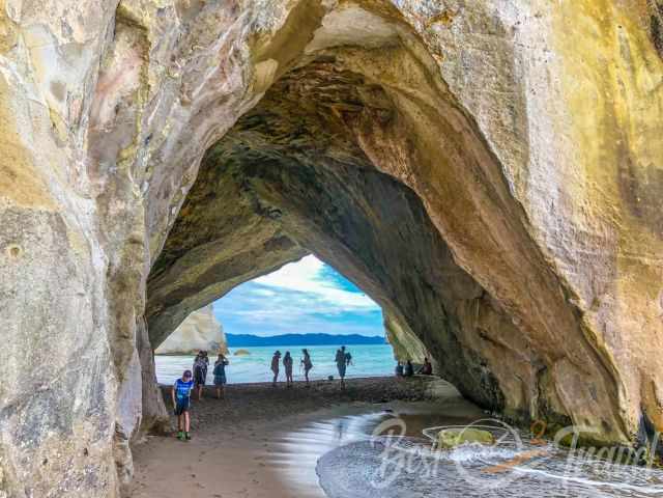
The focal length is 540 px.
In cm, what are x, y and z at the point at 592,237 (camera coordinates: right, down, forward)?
(422, -19, 878)

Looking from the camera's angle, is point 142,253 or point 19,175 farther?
point 142,253

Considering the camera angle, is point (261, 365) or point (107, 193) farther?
point (261, 365)

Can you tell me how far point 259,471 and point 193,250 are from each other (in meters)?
8.72

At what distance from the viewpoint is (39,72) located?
13.0 feet

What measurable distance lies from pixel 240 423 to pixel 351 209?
6.16 metres

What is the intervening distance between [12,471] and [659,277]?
9.27 metres

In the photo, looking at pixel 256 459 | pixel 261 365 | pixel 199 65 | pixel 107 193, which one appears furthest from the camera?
pixel 261 365

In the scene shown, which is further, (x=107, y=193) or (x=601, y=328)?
(x=601, y=328)

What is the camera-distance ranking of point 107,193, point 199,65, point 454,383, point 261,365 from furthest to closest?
point 261,365
point 454,383
point 199,65
point 107,193

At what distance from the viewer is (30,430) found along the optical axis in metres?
3.55

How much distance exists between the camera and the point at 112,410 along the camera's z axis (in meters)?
4.46

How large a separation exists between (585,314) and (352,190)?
6.75 m

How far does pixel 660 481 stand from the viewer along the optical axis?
24.4 feet

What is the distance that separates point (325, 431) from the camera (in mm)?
10734

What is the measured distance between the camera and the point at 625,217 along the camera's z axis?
29.1 ft

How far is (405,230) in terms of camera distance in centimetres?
1313

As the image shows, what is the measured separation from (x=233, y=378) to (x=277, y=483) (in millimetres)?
25695

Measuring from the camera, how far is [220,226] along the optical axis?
15289mm

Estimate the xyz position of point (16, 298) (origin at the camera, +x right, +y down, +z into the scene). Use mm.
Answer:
(-2012, 314, 3461)

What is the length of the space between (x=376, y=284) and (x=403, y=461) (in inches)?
338

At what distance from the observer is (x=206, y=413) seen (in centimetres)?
1238

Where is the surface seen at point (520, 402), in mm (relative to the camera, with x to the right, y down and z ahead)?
(4110, 3322, 11797)
